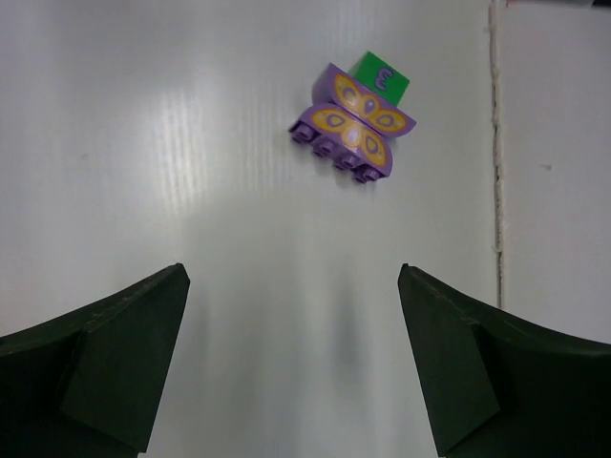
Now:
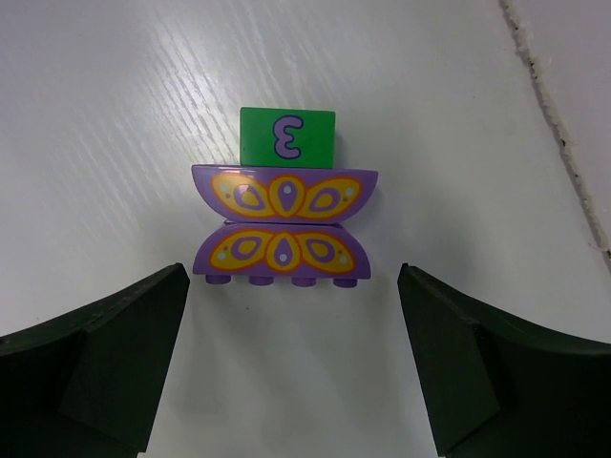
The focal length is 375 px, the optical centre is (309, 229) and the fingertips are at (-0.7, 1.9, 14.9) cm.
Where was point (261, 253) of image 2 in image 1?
[341, 128]
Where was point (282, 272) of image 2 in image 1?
[347, 145]
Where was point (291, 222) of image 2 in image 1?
[364, 121]
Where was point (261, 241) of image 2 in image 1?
[344, 122]
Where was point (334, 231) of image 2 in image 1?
[382, 139]
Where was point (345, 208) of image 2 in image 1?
[392, 130]
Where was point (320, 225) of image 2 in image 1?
[377, 132]
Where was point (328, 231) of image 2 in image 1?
[380, 137]
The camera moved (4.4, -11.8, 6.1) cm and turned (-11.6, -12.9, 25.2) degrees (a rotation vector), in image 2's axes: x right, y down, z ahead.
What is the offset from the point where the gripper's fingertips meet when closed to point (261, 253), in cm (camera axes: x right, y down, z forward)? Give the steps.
Same point in image 1: (341, 128)
Lens distortion: small
With the camera's turn undone = (341, 128) rotated by (11.6, 12.9, -25.2) degrees = (362, 14)
Shift in y = 14 - 253 = -239 px
Pixels from centre = 14 - 229 = -215 px
Depth = (focal length * move down - pixels from centre * move ahead) / shift = (375 * (-11.8) - (-215) * 6.1) / (-239) = (-4425 - (-1311.5)) / (-239) = -3113.5 / (-239) = 13.0 cm
Right of the camera = (x - centre x) * depth / focal length = (261 - 309) * 13.0 / 375 = -1.7 cm
Down from the camera = (y - centre y) * depth / focal length = (253 - 229) * 13.0 / 375 = 0.8 cm
Offset = (right, down, depth) - fingertips = (-1.7, 0.8, 13.0) - (-0.7, 1.9, 14.9) = (-1.0, -1.1, -1.9) cm
Between the fingers? no
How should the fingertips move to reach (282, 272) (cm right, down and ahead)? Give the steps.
Same point in image 1: (347, 145)
Lens distortion: small
With the camera's turn undone = (347, 145) rotated by (11.6, 12.9, -25.2) degrees = (377, 28)
Shift in y = 28 - 272 = -244 px
Pixels from centre = 28 - 229 = -201 px
Depth = (focal length * move down - pixels from centre * move ahead) / shift = (375 * (-11.8) - (-201) * 6.1) / (-244) = (-4425 - (-1226.1)) / (-244) = -3198.9 / (-244) = 13.1 cm
Right of the camera = (x - centre x) * depth / focal length = (282 - 309) * 13.1 / 375 = -0.9 cm
Down from the camera = (y - centre y) * depth / focal length = (272 - 229) * 13.1 / 375 = 1.5 cm
Offset = (right, down, depth) - fingertips = (-0.9, 1.5, 13.1) - (-0.7, 1.9, 14.9) = (-0.2, -0.4, -1.8) cm
Between the fingers? maybe
